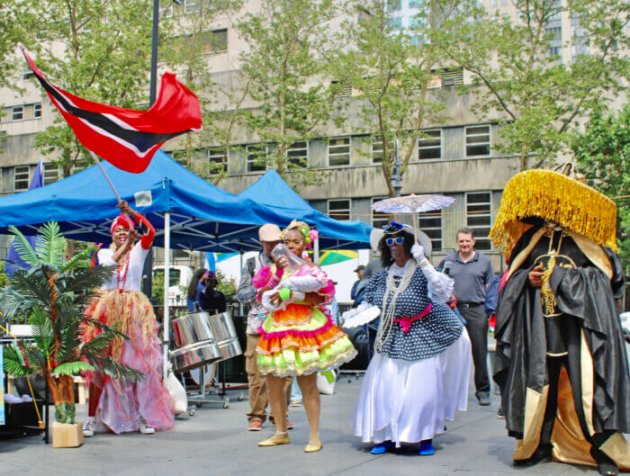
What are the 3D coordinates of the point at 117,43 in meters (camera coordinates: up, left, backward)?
(6.43, 6.53, -24.11)

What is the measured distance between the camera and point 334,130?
116 feet

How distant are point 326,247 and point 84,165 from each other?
655 inches

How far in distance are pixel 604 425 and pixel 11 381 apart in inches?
232

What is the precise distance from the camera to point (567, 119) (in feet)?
95.6

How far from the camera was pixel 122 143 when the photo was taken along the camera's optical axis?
7.59 metres

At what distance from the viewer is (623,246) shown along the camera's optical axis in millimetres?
29453

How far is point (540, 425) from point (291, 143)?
24.5 m

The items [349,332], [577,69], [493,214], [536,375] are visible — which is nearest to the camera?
[536,375]

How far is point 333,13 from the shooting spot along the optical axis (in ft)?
94.7

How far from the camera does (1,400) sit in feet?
19.8

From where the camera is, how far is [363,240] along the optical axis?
42.5 feet

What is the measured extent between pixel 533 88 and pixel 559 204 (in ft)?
77.0

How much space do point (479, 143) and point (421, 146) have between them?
273cm

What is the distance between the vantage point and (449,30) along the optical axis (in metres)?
27.7

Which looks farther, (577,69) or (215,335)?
(577,69)

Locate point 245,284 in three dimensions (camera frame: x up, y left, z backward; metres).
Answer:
(-0.52, 0.78, -8.17)

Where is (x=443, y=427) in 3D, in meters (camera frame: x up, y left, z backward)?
(-1.54, -1.04, -5.89)

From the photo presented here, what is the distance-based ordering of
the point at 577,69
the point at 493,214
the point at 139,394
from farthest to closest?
the point at 493,214 > the point at 577,69 > the point at 139,394

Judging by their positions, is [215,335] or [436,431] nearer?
[436,431]

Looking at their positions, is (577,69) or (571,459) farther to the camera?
(577,69)

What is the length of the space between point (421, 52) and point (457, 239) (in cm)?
2000

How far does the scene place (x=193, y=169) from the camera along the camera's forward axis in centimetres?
3064
